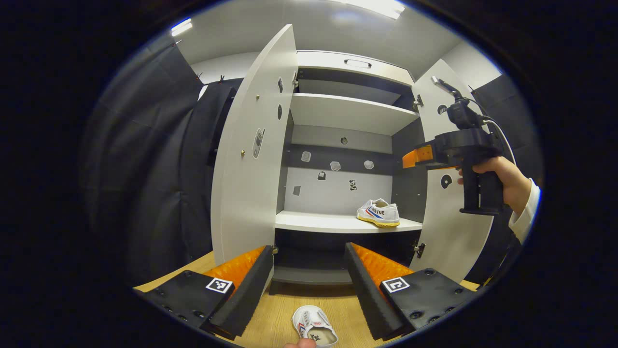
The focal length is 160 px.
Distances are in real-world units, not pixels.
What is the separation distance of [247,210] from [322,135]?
1.962 feet

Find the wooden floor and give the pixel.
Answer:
(274,313)

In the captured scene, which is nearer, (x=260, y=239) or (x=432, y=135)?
(x=260, y=239)

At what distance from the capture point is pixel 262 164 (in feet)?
0.905

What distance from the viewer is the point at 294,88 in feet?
1.589

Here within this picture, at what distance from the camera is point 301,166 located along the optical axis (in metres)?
0.716

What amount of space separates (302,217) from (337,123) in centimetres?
49.0

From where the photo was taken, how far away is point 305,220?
498 mm

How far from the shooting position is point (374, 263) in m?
0.100

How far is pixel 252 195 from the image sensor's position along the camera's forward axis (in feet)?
0.775

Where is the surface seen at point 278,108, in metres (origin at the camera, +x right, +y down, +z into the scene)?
(-0.069, -0.184, 0.328)

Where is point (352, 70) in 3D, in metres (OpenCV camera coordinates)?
(0.179, -0.481, 0.463)

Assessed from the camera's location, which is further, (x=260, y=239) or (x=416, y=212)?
(x=416, y=212)

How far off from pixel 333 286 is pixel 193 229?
34.46 inches

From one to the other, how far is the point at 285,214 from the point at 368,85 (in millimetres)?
723

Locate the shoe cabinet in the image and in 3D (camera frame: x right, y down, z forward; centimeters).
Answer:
[338,113], at (12.2, -29.1, 57.1)

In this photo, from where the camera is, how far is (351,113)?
0.559 m

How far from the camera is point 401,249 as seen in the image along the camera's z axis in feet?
1.593

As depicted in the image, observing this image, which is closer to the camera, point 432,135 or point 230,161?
point 230,161
